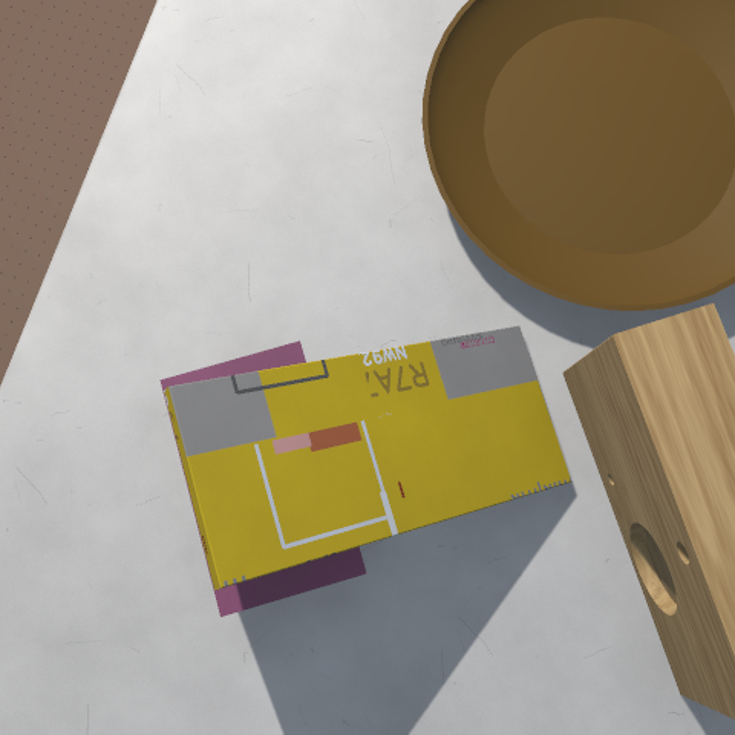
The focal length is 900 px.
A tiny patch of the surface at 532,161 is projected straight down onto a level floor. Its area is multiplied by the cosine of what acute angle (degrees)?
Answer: ~0 deg
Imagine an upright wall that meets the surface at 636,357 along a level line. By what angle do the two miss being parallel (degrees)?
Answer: ~90 deg
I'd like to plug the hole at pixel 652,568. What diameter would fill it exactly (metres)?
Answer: ~0.04 meters
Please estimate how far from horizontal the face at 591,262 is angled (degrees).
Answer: ~22 deg
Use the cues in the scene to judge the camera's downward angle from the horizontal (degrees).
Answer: ~79 deg
